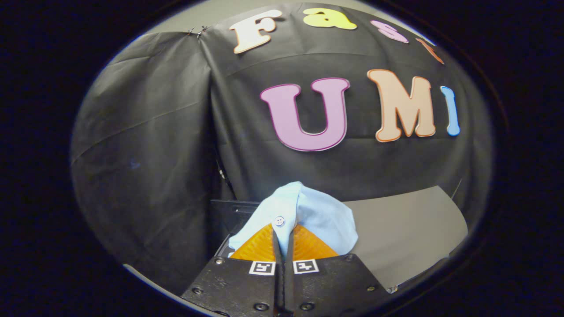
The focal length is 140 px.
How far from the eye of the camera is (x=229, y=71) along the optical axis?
432mm

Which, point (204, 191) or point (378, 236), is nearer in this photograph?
point (378, 236)

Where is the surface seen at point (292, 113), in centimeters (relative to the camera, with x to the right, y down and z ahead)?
(2.2, -19.6, 45.8)

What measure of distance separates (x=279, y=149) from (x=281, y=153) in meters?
0.020

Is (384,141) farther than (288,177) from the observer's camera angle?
No

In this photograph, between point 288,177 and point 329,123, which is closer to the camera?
point 329,123

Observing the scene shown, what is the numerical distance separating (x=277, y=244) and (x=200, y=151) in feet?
1.808

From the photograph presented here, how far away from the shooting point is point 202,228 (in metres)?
0.451

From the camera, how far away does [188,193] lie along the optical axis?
433 mm

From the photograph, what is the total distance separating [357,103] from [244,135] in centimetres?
43.7

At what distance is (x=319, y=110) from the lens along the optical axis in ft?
1.414

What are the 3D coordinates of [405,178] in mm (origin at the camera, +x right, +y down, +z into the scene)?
(514, 70, 463)

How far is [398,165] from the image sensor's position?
1.471 ft

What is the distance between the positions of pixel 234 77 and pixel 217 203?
0.541 m

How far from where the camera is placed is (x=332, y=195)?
56.7 centimetres

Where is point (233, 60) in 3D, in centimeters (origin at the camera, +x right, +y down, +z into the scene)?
(-21.0, -47.3, 40.1)

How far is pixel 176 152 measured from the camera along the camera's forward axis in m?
0.399

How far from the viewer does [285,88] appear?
419 millimetres

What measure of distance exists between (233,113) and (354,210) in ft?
2.119

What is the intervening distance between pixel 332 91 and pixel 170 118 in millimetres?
560

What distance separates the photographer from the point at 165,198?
13.25 inches
